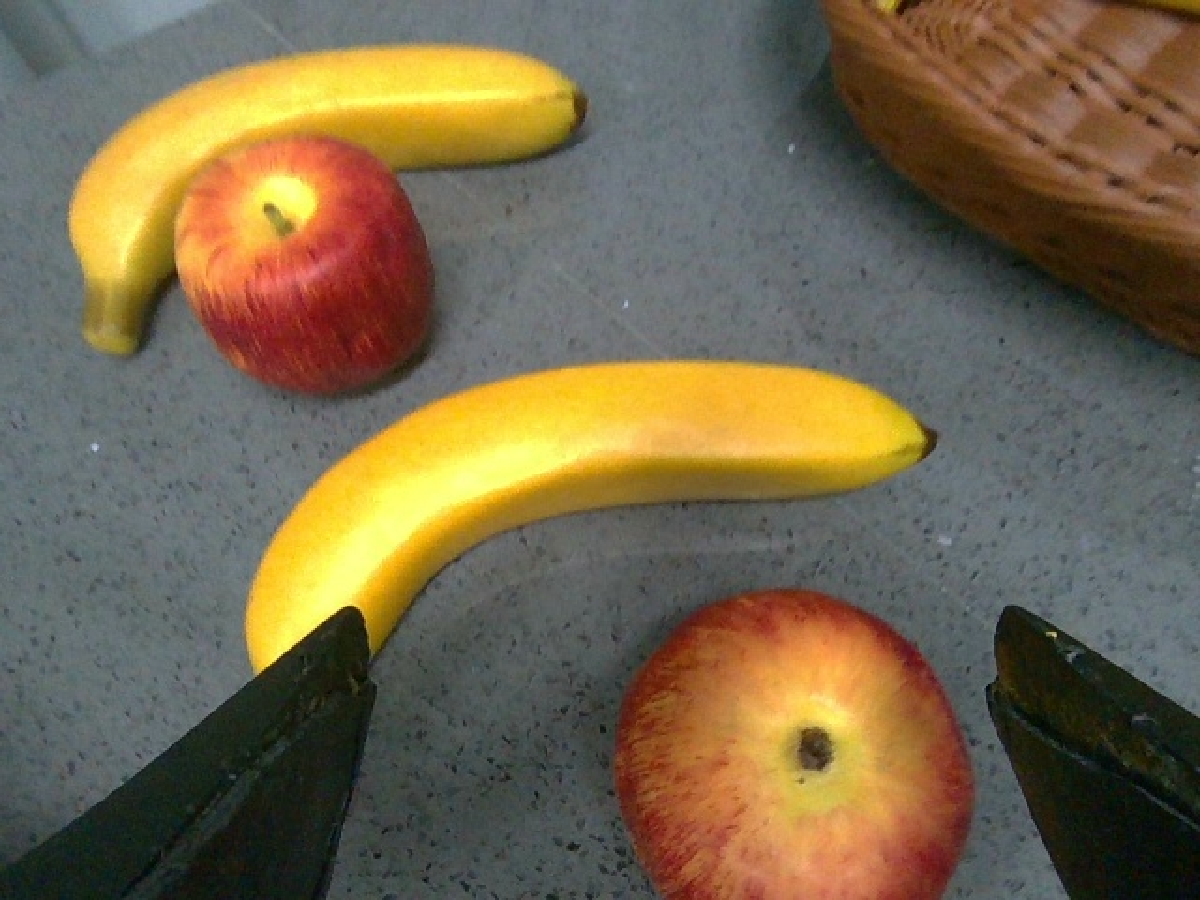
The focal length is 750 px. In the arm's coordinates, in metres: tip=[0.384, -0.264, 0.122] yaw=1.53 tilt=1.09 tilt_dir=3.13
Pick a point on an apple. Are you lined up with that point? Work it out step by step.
Apple: pixel (794, 764)
Where the gripper would land if lowered vertically: (653, 703)
Gap right in the image ≈ 0.023 m
Gap up in the image ≈ -0.011 m
Image right, in the arm's axes = (cos(yaw), sin(yaw)) = (cos(1.53), sin(1.53)) = (0.041, 0.999)
Image up, in the arm's axes = (-sin(yaw), cos(yaw)) = (-0.999, 0.041)
Move = gap right × image right + gap up × image up = 0.023 × (0.041, 0.999) + (-0.011) × (-0.999, 0.041) = (0.012, 0.023) m
Target = tip + move = (0.384, -0.264) + (0.012, 0.023) = (0.396, -0.241) m
Length of the move = √(0.012² + 0.023²) = 0.026 m
Lined up (within 0.02 m)? 0.026 ≥ 0.02, so no
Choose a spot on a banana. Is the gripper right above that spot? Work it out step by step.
Banana: pixel (507, 454)
Where the gripper would land if lowered vertically: (653, 703)
Gap right in the image ≈ -0.035 m
Gap up in the image ≈ 0.067 m
Image right, in the arm's axes = (cos(yaw), sin(yaw)) = (cos(1.53), sin(1.53)) = (0.041, 0.999)
Image up, in the arm's axes = (-sin(yaw), cos(yaw)) = (-0.999, 0.041)
Move = gap right × image right + gap up × image up = -0.035 × (0.041, 0.999) + 0.067 × (-0.999, 0.041) = (-0.068, -0.032) m
Target = tip + move = (0.384, -0.264) + (-0.068, -0.032) = (0.316, -0.296) m
Length of the move = √((-0.068)² + (-0.032)²) = 0.075 m
Lined up (within 0.02 m)? 0.075 ≥ 0.02, so no
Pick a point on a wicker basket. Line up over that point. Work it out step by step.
Wicker basket: pixel (989, 102)
Where the gripper would land if lowered vertically: (653, 703)
Gap right in the image ≈ 0.099 m
Gap up in the image ≈ 0.165 m
Image right, in the arm's axes = (cos(yaw), sin(yaw)) = (cos(1.53), sin(1.53)) = (0.041, 0.999)
Image up, in the arm's axes = (-sin(yaw), cos(yaw)) = (-0.999, 0.041)
Move = gap right × image right + gap up × image up = 0.099 × (0.041, 0.999) + 0.165 × (-0.999, 0.041) = (-0.161, 0.106) m
Target = tip + move = (0.384, -0.264) + (-0.161, 0.106) = (0.223, -0.158) m
Length of the move = √((-0.161)² + 0.106²) = 0.193 m
Lined up to begin with (within 0.02 m)? 0.193 ≥ 0.02, so no
